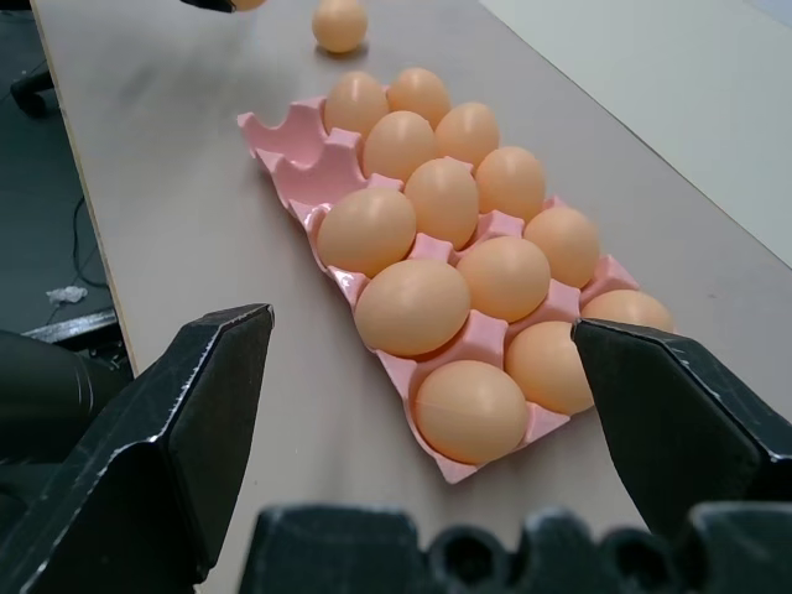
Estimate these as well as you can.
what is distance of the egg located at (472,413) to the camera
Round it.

About 17 cm

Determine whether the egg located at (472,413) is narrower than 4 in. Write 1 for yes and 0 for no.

1

